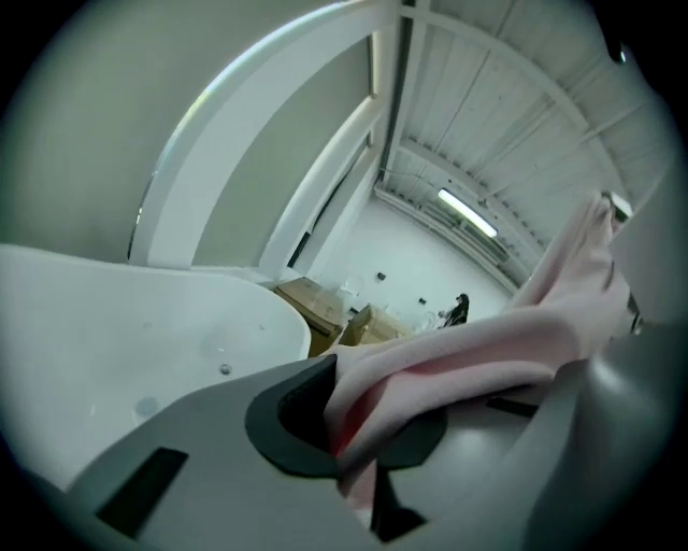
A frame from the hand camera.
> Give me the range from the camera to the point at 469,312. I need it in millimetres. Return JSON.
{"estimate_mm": 3203}
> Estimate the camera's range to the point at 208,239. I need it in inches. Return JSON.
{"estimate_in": 28.5}
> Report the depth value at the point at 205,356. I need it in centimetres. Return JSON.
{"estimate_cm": 63.0}
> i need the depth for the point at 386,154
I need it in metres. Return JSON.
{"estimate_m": 2.211}
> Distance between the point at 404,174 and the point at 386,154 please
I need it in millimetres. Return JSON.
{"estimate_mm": 555}
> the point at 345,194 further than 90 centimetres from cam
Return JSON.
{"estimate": true}
